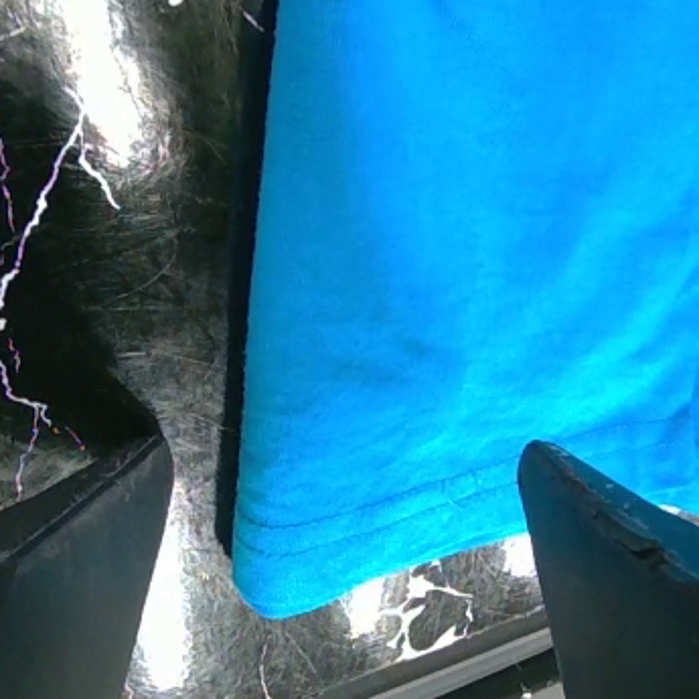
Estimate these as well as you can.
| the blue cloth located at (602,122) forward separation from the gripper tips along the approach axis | 5 centimetres. |
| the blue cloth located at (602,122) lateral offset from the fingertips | Right: 5 centimetres. |
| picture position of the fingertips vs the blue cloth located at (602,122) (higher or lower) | Lower. |
